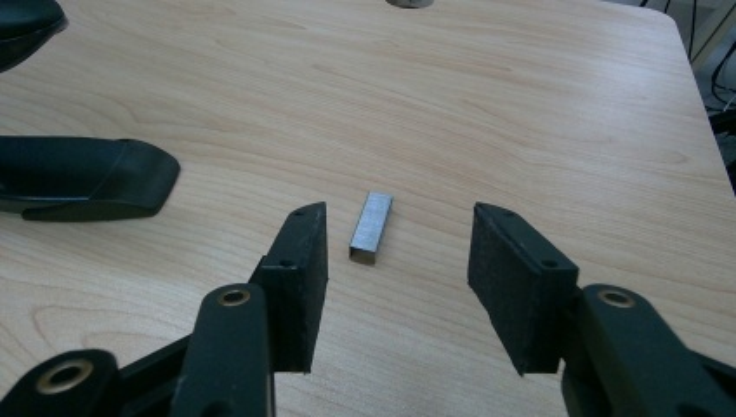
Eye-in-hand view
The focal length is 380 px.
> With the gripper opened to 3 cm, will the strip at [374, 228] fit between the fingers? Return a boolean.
true
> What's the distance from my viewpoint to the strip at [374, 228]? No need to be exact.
That's 18 cm.
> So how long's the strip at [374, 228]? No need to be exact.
Estimated 4 cm.
